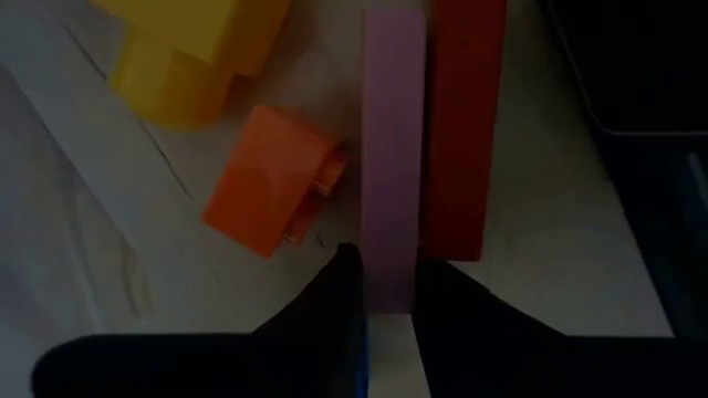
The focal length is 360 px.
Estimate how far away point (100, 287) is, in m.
0.132
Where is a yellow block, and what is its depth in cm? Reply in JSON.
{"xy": [222, 31], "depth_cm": 8.1}
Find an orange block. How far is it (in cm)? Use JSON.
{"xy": [283, 171], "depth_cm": 9.2}
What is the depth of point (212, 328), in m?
0.132
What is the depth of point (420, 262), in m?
0.094
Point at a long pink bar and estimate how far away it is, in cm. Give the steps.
Location: (394, 31)
Opposite edges: (362, 160), (420, 161)
Size in the image = √((420 - 362)² + (161 - 160)²) = 58 px
True size ≈ 1.4 cm
Distance = focal length × true size / size in the image = 360 × 1.4 / 58 = 8.7 cm
